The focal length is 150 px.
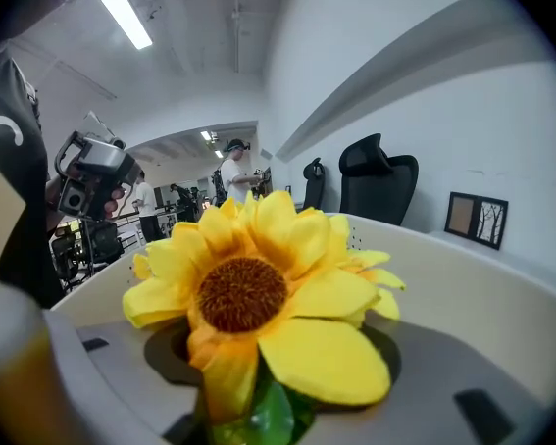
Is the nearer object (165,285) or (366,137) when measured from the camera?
(165,285)

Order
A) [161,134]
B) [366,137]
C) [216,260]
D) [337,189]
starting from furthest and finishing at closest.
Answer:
[161,134], [337,189], [366,137], [216,260]

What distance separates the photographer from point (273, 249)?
0.320 feet

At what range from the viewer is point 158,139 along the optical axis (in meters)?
1.934

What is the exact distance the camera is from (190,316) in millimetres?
78

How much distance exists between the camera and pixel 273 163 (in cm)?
256.9

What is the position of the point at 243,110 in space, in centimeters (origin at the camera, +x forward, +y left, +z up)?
(211.4, 54.8, 185.8)

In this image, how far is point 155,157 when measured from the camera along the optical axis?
3.434m

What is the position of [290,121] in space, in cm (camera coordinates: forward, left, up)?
(138.9, -13.6, 105.3)

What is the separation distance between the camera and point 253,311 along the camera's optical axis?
7.8cm

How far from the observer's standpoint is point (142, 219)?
1971 mm

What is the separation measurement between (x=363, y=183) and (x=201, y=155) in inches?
175.61

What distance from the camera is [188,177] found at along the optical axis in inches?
152.31

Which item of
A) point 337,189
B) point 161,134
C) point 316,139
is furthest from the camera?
point 161,134

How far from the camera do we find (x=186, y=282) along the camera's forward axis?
0.088m

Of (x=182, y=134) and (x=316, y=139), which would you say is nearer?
(x=316, y=139)

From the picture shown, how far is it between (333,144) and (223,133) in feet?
10.965

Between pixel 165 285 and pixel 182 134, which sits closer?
pixel 165 285

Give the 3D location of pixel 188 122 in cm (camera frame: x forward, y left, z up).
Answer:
(194.7, 141.9, 165.2)

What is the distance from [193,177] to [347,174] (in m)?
4.347

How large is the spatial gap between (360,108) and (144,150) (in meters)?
4.918

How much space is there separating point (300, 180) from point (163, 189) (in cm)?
417.1

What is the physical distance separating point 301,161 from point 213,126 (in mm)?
1627
